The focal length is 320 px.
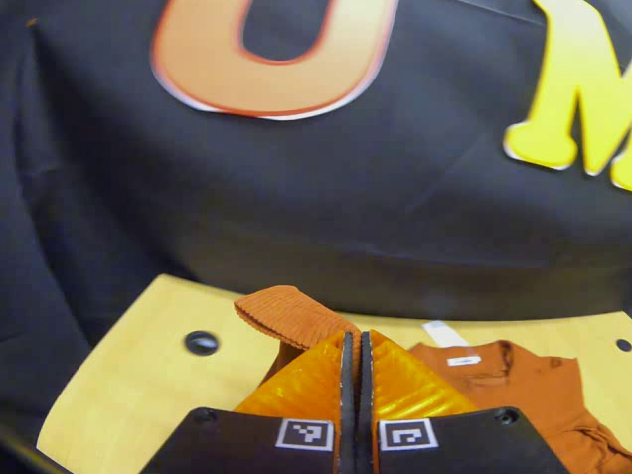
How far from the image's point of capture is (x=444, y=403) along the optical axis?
80mm

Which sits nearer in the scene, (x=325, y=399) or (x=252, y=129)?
(x=325, y=399)

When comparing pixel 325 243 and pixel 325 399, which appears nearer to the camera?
pixel 325 399

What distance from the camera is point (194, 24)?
28.0 centimetres

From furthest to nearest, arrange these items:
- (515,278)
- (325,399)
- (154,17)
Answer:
(515,278) → (154,17) → (325,399)

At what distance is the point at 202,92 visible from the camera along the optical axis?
0.321m

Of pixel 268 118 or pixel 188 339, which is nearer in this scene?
pixel 268 118

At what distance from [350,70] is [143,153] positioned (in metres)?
0.287

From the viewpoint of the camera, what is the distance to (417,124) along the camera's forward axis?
317 mm

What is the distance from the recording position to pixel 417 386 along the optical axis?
3.65 inches

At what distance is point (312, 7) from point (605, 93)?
0.407m

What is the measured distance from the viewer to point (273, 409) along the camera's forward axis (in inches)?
3.34

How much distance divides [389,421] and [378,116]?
0.327 m

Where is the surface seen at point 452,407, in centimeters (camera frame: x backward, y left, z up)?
(-7.8, -3.8, -6.1)

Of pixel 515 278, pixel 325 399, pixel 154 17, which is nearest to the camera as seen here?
pixel 325 399

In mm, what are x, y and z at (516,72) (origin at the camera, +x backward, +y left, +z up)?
(-271, -232, 219)

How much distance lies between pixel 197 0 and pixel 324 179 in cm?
31.1

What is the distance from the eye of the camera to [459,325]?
500 millimetres

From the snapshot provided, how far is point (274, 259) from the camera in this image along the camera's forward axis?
1.468 ft

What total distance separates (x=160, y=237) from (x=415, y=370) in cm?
46.1

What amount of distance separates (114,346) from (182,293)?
17.0 cm

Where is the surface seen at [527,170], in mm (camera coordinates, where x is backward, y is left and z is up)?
(-320, -259, 89)

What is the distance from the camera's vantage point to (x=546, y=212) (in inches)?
13.47
